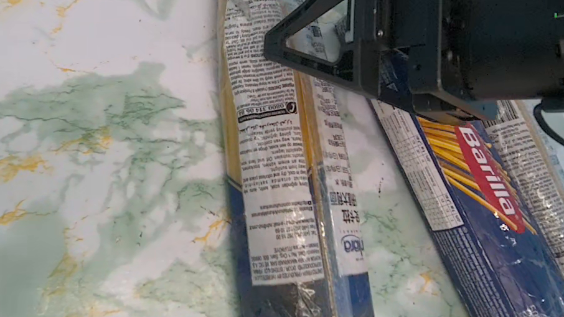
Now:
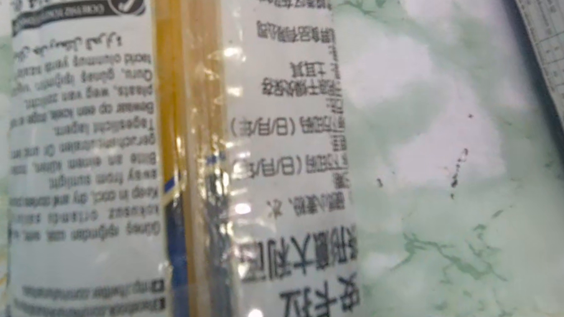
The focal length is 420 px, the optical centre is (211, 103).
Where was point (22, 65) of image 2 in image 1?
[254, 131]
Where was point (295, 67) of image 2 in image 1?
[334, 136]
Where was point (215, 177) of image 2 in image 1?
[321, 169]
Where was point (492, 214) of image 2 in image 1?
[393, 205]
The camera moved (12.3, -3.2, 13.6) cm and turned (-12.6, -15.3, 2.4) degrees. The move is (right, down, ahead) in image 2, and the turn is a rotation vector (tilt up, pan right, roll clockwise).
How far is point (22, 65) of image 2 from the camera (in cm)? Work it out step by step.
Same point in image 1: (254, 131)
Lens distortion: small
Corrected for the turn = (254, 131) rotated by (12.6, 15.3, -2.4) degrees = (374, 32)
Parallax in x = 374 - 22 = 352 px
Pixels from centre = 374 - 211 = 163 px
Depth = (focal length * move right - pixels from centre * move ahead) / parallax = (420 * 12.3 - 163 * 13.6) / 352 = (5166 - 2216.8) / 352 = 2949.2 / 352 = 8.4 cm
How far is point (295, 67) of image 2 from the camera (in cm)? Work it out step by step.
Same point in image 1: (334, 136)
Lens distortion: small
Corrected for the turn = (334, 136) rotated by (12.6, 15.3, -2.4) degrees = (471, 32)
Parallax in x = 471 - 295 = 176 px
Pixels from centre = 471 - 211 = 260 px
Depth = (focal length * move right - pixels from centre * move ahead) / parallax = (420 * 12.3 - 260 * 13.6) / 176 = (5166 - 3536) / 176 = 1630 / 176 = 9.3 cm
